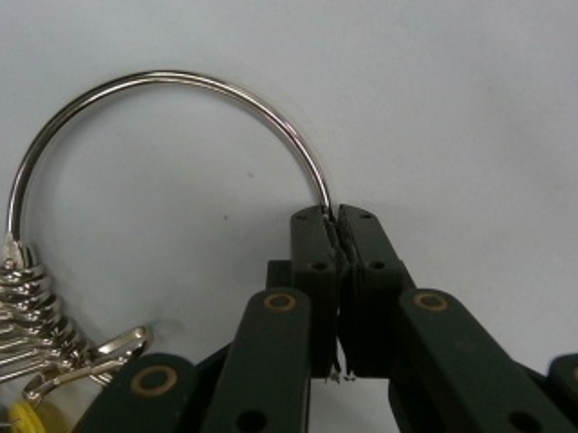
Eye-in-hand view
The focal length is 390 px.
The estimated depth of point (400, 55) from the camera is 10.3 centimeters.
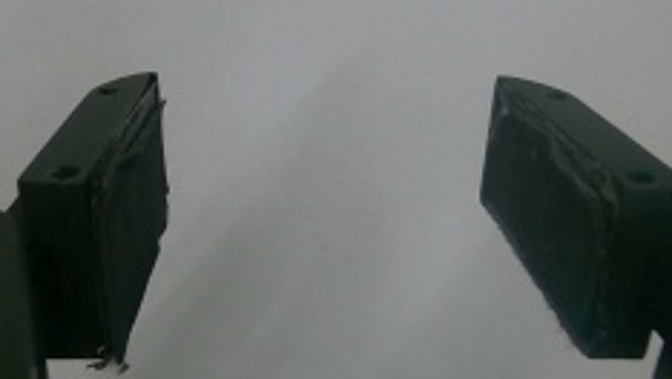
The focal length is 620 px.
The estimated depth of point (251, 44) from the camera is 16.1 centimeters.
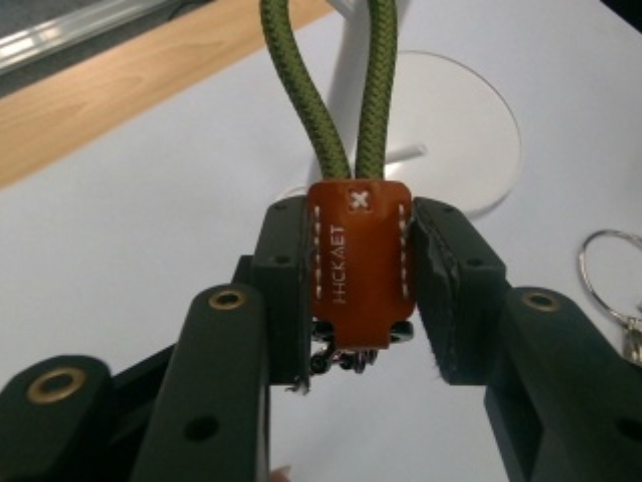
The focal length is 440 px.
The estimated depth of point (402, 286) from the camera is 10.6 centimeters.
